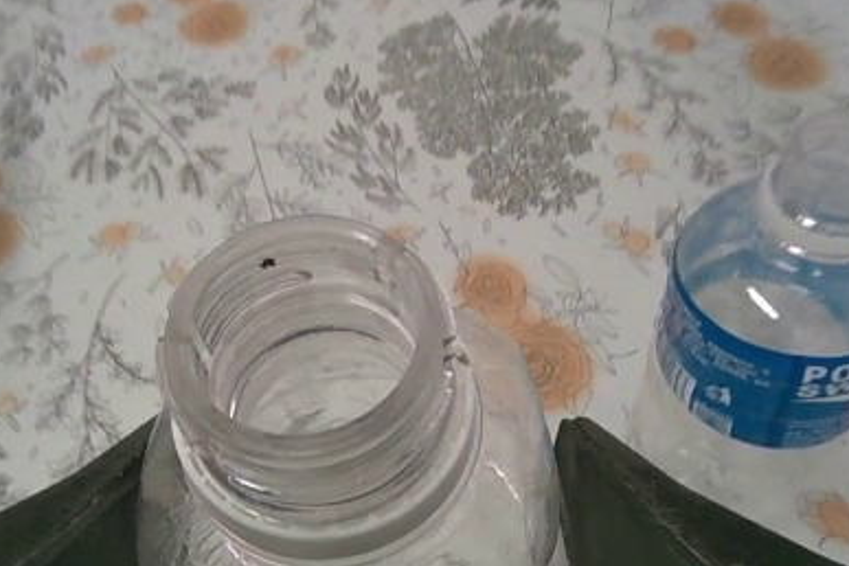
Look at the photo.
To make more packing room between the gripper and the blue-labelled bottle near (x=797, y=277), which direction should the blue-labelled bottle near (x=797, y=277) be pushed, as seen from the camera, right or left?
right

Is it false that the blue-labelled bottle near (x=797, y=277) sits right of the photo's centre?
no

